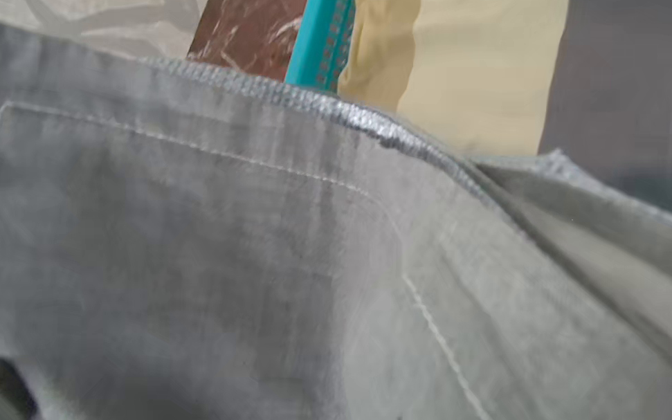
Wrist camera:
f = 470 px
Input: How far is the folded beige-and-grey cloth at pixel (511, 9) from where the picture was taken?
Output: 31.3 cm
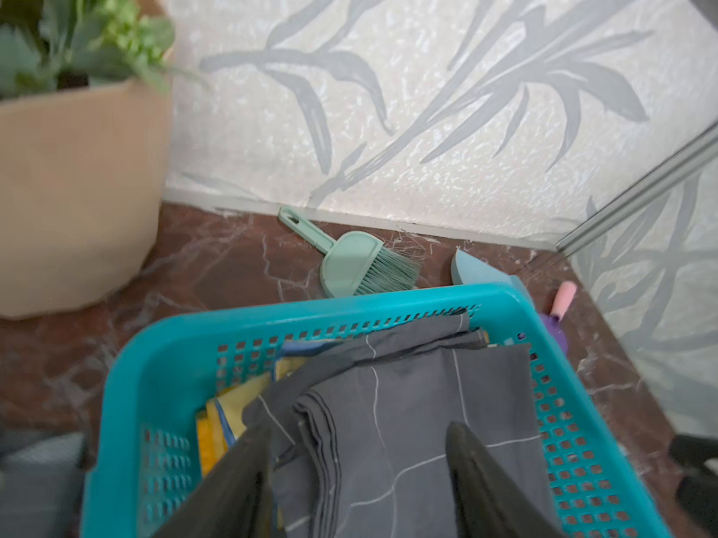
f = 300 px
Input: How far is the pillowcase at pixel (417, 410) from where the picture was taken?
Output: 24.5 cm
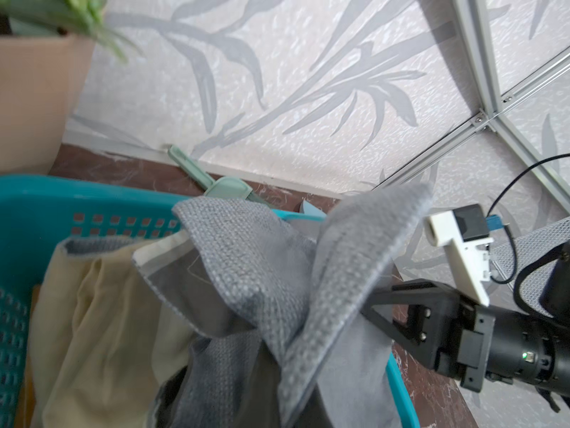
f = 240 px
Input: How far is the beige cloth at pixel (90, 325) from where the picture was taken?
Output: 11.8 cm
